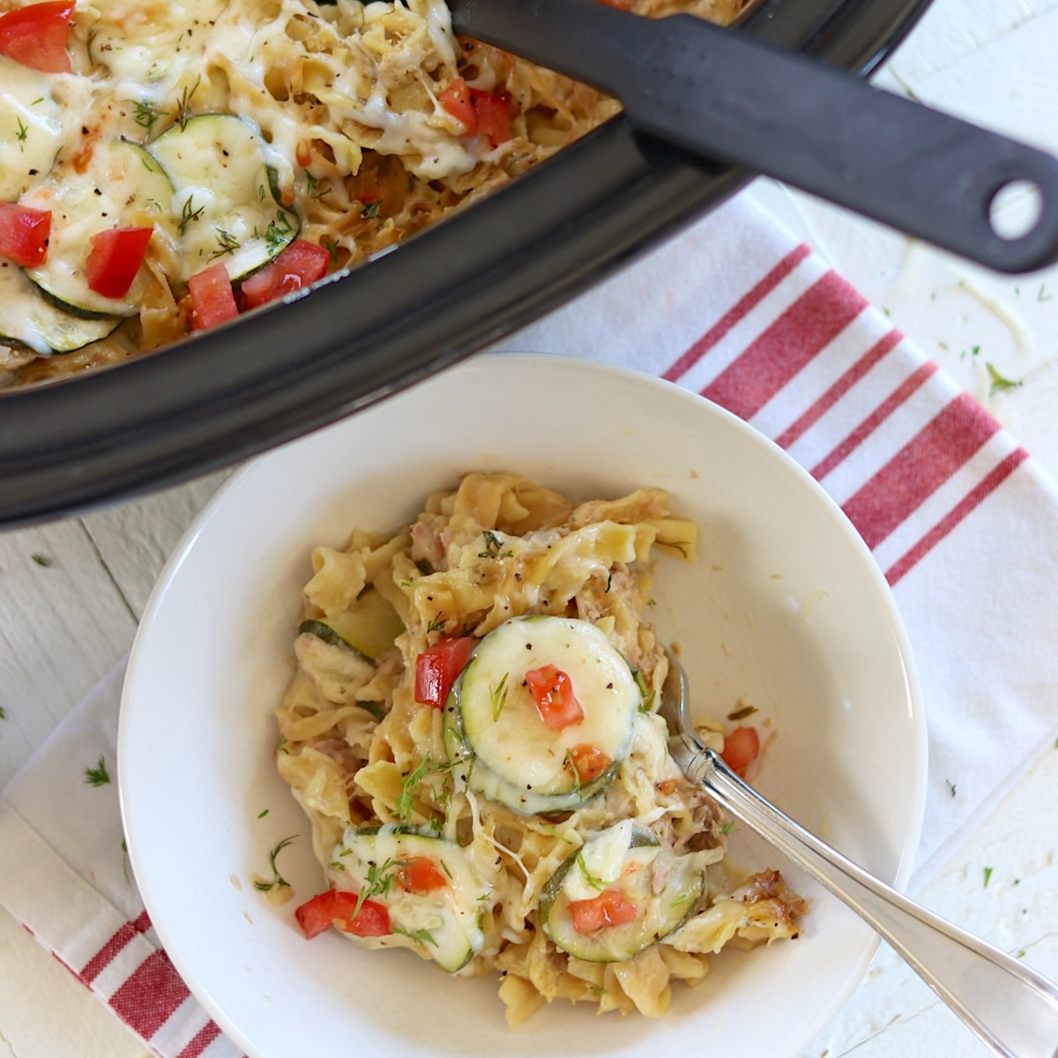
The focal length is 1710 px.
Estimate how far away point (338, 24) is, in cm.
43.1
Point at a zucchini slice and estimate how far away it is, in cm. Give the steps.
Pixel: (520, 726)
Opposite edges: (493, 800), (591, 624)
Apparent size = sqrt((591 - 493)**2 + (800 - 624)**2) = 201 px
Physical size ~ 4.9 cm
Depth = focal length * physical size / apparent size = 1710 * 4.9 / 201 = 41.7 cm
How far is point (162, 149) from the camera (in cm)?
41.3
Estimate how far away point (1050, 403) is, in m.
0.496
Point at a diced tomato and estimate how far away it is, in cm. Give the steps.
Pixel: (343, 915)
Opposite edges: (294, 912), (388, 919)
Apparent size = sqrt((388 - 294)**2 + (919 - 912)**2) = 94 px
Physical size ~ 2.4 cm
Depth = focal length * physical size / apparent size = 1710 * 2.4 / 94 = 43.7 cm
